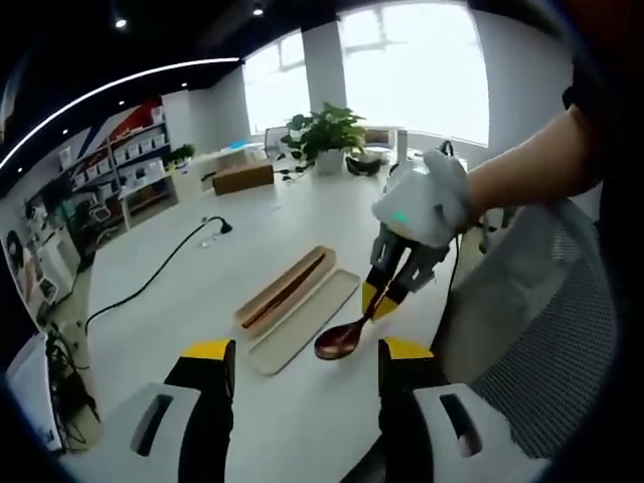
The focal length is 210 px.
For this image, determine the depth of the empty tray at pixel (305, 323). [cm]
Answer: ~32.4 centimetres.
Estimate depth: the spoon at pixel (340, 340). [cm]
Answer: ~20.8 centimetres.
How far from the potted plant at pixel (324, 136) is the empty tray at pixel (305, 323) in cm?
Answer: ~87.9 centimetres.
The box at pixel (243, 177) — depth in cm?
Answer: ~94.2 centimetres.
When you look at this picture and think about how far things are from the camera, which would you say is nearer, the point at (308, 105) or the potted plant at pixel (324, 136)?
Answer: The potted plant at pixel (324, 136).
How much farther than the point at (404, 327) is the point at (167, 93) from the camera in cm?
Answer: ~316.4 centimetres.
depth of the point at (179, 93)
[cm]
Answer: ~369.5 centimetres.
